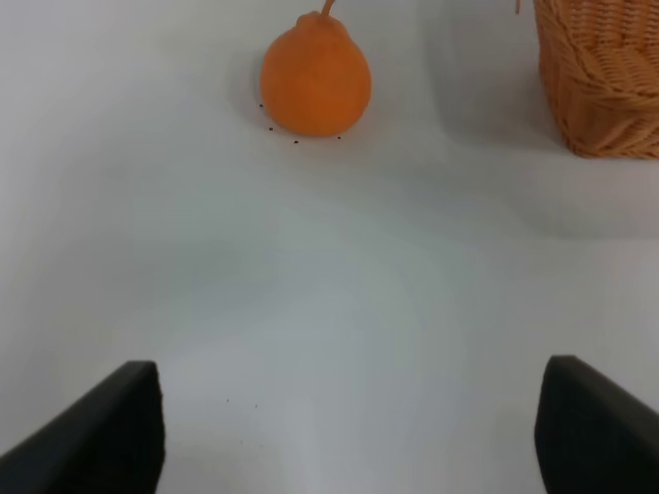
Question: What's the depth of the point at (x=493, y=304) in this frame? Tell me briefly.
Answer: Depth: 41.6 cm.

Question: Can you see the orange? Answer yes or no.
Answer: yes

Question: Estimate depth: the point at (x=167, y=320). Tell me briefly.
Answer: Around 40.2 cm.

